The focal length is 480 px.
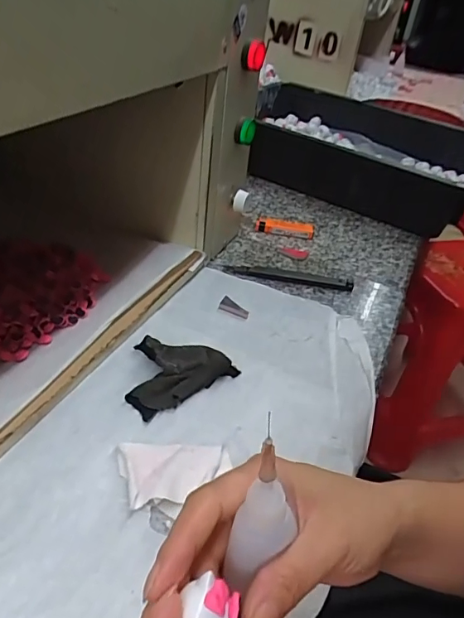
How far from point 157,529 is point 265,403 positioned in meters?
0.138

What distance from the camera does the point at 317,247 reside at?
0.676m

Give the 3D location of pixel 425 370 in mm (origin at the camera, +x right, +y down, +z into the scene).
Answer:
(499, 159, 1239)

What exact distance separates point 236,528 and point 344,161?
2.134ft

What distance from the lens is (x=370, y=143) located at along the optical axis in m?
1.048

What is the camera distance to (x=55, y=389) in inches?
14.69

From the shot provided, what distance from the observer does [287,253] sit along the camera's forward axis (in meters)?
0.640

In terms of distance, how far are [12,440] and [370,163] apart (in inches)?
24.24

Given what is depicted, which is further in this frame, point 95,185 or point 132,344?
point 95,185

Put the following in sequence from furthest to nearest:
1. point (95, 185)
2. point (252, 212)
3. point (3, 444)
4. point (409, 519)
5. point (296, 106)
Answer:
point (296, 106) → point (252, 212) → point (95, 185) → point (3, 444) → point (409, 519)

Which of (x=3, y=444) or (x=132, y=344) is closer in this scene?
(x=3, y=444)

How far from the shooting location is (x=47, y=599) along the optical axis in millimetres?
268

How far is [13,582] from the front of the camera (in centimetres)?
27.3

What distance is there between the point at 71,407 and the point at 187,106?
276 mm

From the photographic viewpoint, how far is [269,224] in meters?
0.691

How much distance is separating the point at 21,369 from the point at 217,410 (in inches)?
6.33

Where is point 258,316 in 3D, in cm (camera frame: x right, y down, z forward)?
(2.9, 0.7, 50.8)

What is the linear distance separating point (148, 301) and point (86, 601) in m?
0.264

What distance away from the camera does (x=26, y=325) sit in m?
0.413

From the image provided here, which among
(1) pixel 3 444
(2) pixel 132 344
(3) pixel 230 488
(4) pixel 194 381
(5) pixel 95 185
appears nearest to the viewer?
(3) pixel 230 488

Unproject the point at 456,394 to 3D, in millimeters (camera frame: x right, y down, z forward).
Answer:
(649, 247, 1384)

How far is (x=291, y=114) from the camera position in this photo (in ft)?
3.382
